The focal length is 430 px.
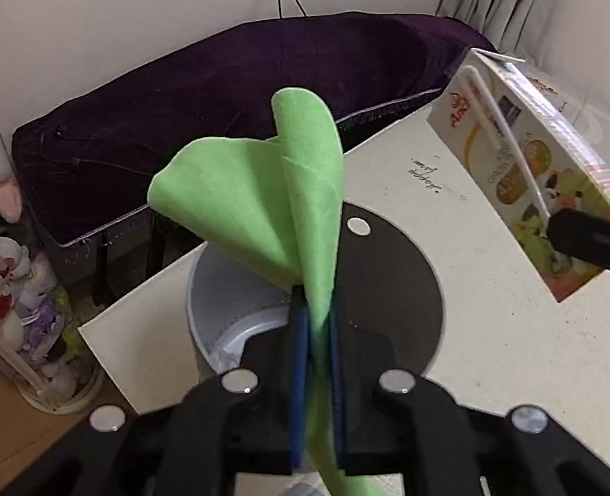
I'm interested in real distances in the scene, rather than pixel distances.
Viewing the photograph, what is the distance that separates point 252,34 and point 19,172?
0.575m

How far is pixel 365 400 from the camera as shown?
8.0cm

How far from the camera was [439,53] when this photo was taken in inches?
42.95

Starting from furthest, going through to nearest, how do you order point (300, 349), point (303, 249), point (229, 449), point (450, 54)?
point (450, 54)
point (303, 249)
point (300, 349)
point (229, 449)

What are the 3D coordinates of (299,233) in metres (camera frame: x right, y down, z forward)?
(-0.002, -0.004, 0.126)

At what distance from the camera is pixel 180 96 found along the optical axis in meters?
0.726

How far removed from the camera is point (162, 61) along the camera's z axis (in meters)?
0.784

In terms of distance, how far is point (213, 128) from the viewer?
723 mm

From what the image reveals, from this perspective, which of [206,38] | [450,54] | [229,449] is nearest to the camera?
[229,449]

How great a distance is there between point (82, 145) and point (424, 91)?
91.4 centimetres

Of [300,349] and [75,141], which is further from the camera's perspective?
[75,141]

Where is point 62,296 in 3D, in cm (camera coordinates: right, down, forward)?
(-51.9, 11.7, 80.8)

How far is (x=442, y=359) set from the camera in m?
0.639

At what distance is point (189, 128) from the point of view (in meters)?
0.707

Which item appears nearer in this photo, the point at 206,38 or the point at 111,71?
the point at 111,71

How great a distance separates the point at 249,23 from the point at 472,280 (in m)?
0.751

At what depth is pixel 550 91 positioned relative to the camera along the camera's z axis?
1.308 m

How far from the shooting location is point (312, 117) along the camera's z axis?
0.131 metres

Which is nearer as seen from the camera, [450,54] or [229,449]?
[229,449]

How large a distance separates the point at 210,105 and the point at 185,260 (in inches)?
11.10

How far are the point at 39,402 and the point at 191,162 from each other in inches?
42.31

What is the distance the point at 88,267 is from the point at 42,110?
547 millimetres

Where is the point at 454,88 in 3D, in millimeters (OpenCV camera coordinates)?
(73, -77, 188)
